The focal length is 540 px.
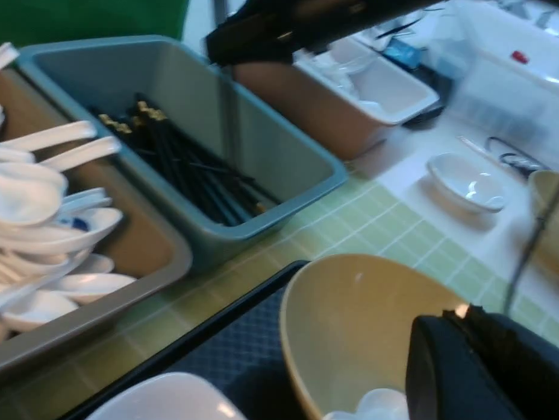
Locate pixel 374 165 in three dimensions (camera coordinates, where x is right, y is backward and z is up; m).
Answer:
(0.152, -0.882, 0.072)

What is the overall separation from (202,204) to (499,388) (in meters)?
0.517

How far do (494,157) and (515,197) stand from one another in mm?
127

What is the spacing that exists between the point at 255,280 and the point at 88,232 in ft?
0.676

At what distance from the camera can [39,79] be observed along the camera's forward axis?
518mm

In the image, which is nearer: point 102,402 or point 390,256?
point 102,402

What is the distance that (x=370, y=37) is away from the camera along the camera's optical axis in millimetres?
1057

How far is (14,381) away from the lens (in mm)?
368

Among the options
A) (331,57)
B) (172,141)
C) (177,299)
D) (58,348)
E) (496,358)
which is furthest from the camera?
(331,57)

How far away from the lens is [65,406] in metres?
0.374

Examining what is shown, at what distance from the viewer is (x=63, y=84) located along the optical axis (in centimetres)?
59.5

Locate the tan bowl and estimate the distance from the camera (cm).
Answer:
(348, 318), 50.9 cm

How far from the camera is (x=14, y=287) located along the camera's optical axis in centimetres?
35.4

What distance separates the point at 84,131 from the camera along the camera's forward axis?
0.456 metres

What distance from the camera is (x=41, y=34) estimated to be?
22.68 inches

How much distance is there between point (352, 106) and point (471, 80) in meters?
0.426

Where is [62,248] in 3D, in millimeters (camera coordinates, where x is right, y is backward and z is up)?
(-153, -379, -28)

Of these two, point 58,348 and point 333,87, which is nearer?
point 58,348
